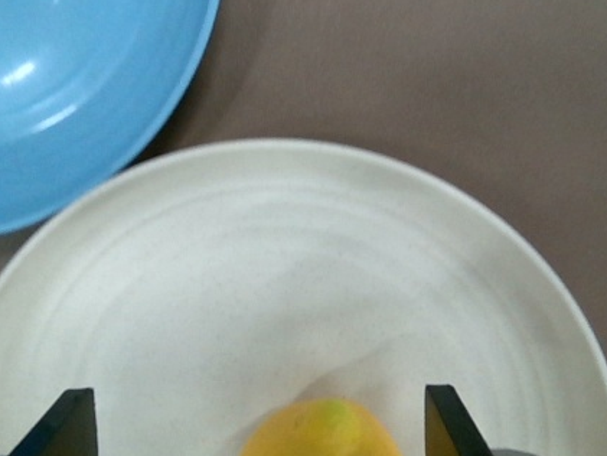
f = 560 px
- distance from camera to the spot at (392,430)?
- 0.217 m.
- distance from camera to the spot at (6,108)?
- 0.203 m.
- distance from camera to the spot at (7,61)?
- 0.200 m.
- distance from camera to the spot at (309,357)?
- 0.213 m.
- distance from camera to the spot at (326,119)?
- 0.203 m.
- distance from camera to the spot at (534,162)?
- 0.203 m.
